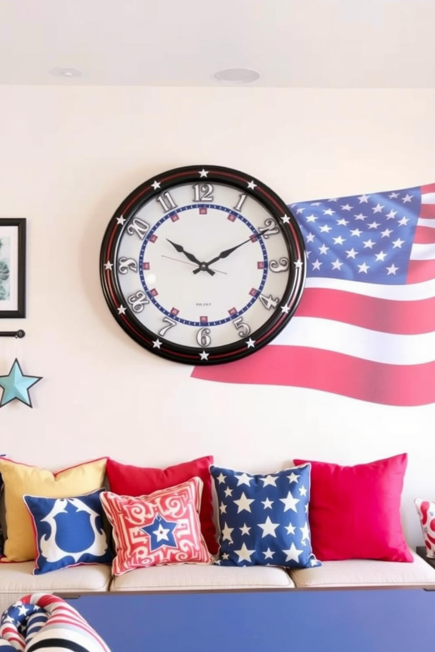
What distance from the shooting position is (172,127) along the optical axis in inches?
134

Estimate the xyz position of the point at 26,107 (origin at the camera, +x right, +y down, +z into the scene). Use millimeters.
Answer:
(-872, -998, 3365)

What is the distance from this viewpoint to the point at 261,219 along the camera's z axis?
3359 millimetres

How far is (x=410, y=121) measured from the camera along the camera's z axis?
3.44 metres

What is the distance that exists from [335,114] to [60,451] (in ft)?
6.53

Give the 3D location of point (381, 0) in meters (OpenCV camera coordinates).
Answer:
(0.56, -1.11, 2.51)

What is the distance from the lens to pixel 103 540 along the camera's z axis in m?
3.05

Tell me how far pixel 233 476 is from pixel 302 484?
29 cm

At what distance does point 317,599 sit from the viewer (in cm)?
224

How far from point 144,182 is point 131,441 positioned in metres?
1.17

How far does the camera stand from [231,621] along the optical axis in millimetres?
2074

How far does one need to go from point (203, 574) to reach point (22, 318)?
1372 millimetres

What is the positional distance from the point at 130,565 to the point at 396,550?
3.57 feet

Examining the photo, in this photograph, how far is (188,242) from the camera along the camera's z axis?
3352 mm

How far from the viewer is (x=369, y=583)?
2838 mm

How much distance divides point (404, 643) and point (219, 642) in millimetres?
468

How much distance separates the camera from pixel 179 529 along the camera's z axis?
2.99 metres

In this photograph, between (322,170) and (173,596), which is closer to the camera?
(173,596)

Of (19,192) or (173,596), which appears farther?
(19,192)

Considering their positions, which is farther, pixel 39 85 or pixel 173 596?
pixel 39 85

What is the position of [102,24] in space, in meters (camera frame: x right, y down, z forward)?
(-0.42, -1.10, 2.69)
